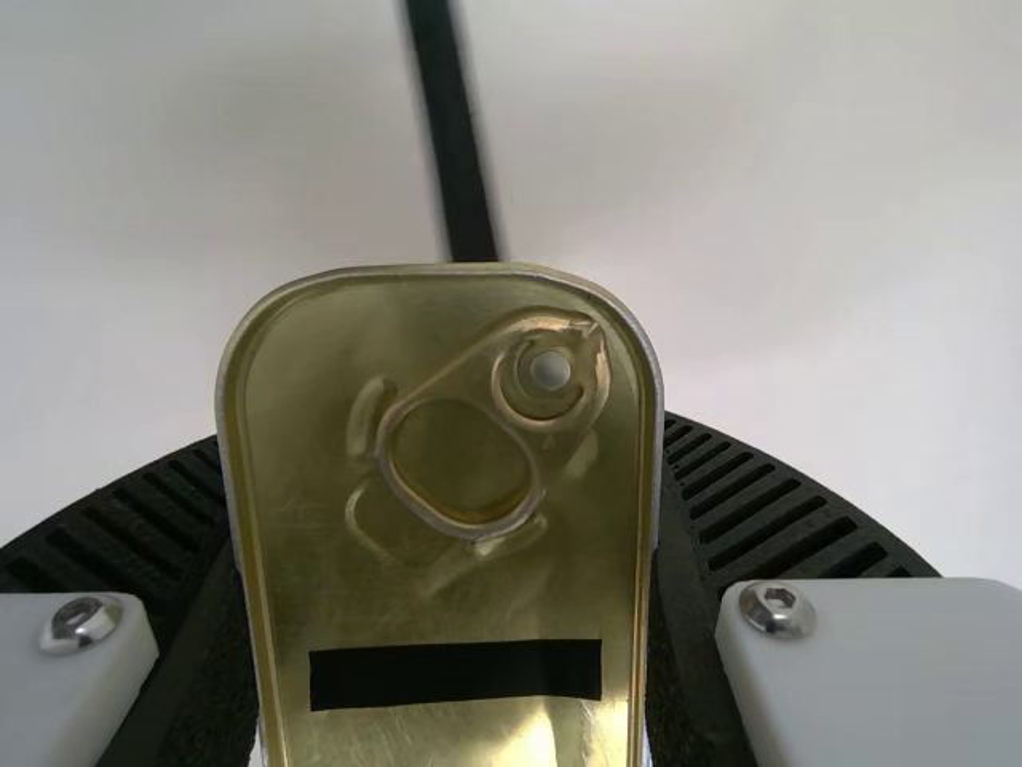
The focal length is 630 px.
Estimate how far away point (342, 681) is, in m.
0.083
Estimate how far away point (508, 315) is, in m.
0.076
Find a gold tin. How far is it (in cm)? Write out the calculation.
Location: (441, 427)
Edges: (232, 515), (655, 515)
Apparent span = 655 - 232 = 423 px
Physical span ≈ 5.3 cm
Distance from the camera = focal length · physical span / apparent span = 630 · 5.3 / 423 = 7.9 cm
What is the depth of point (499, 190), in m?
0.215
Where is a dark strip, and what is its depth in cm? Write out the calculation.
Location: (360, 678)
Edges: (311, 680), (599, 668)
Apparent span = √((599 - 311)² + (680 - 668)²) = 288 px
Physical span ≈ 3.8 cm
Distance from the camera = focal length · physical span / apparent span = 630 · 3.8 / 288 = 8.3 cm
